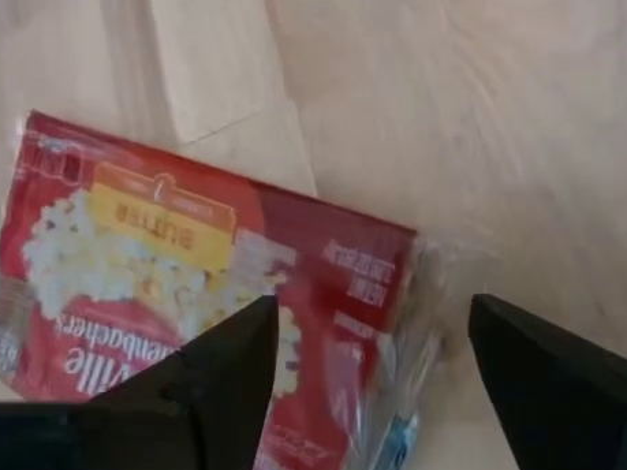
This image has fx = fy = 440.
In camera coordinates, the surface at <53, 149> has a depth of 17.1 cm.
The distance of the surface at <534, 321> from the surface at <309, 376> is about 5.8 cm.
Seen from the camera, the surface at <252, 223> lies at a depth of 12.7 cm.
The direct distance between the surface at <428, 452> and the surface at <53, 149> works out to 16.7 cm.
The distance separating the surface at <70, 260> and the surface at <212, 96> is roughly 8.0 cm.
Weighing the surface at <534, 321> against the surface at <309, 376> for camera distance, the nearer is the surface at <534, 321>.
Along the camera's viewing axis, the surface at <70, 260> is 16.5 cm out.
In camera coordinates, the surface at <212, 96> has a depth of 14.9 cm.
